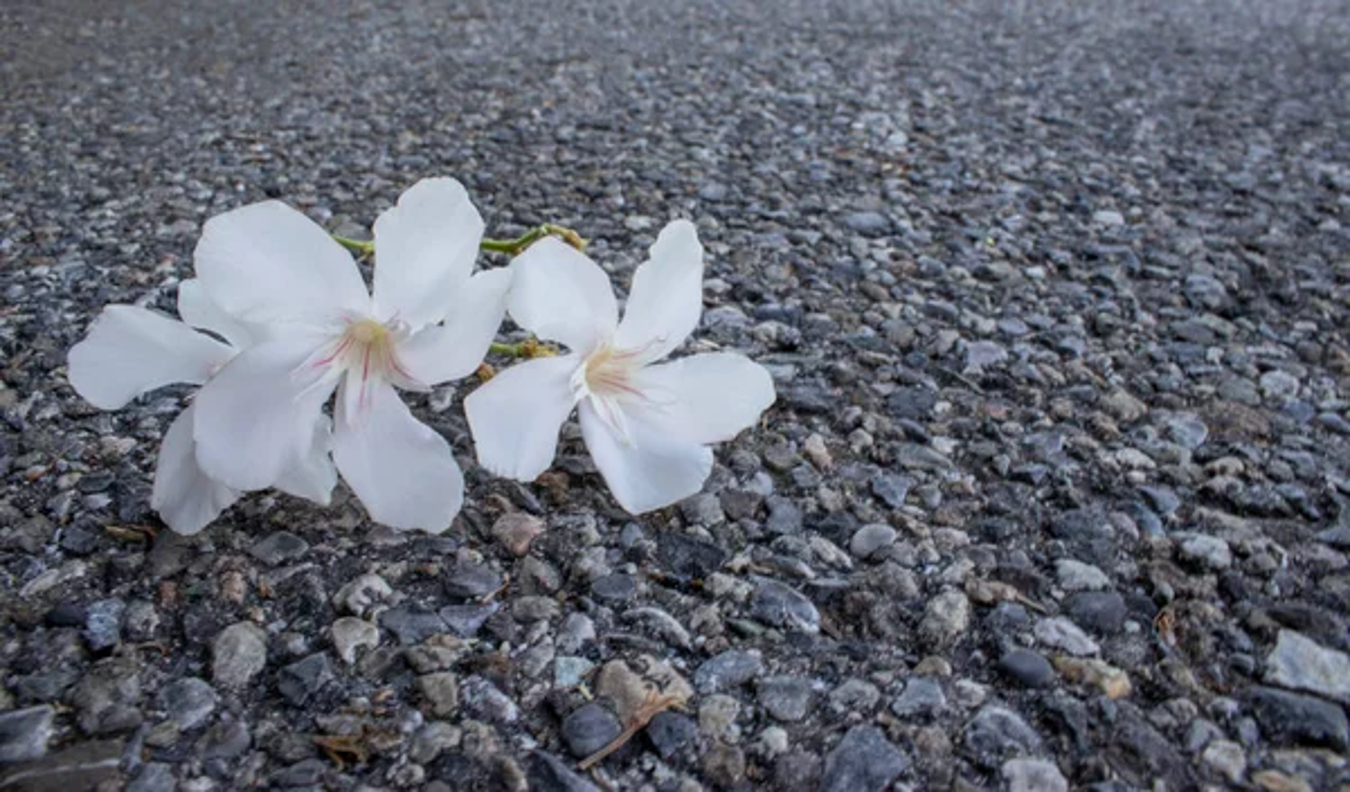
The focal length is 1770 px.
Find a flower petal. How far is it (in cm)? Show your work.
Location: (277, 266)
Endpoints: (199, 241), (370, 300)
Apparent size = √((370 - 199)² + (300 - 241)²) = 181 px
Physical size ≈ 2.4 cm
Distance = focal length × physical size / apparent size = 1770 × 2.4 / 181 = 23.5 cm
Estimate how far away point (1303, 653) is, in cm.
25.3
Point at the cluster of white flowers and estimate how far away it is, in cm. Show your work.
Location: (415, 340)
Endpoints: (70, 361), (766, 374)
Apparent size = √((766 - 70)² + (374 - 361)²) = 696 px
Physical size ≈ 9.4 cm
Distance = focal length × physical size / apparent size = 1770 × 9.4 / 696 = 23.9 cm
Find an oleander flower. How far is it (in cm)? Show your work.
Location: (347, 345)
Endpoints: (266, 484), (419, 183)
Apparent size = √((419 - 266)² + (484 - 183)²) = 338 px
Physical size ≈ 4.5 cm
Distance = focal length × physical size / apparent size = 1770 × 4.5 / 338 = 23.6 cm
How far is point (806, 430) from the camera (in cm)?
30.9
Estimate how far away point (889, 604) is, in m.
0.261
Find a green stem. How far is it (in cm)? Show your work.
Location: (487, 244)
Endpoints: (338, 244), (583, 239)
Apparent size = √((583 - 338)² + (244 - 239)²) = 245 px
Physical size ≈ 3.7 cm
Distance = focal length × physical size / apparent size = 1770 × 3.7 / 245 = 26.7 cm
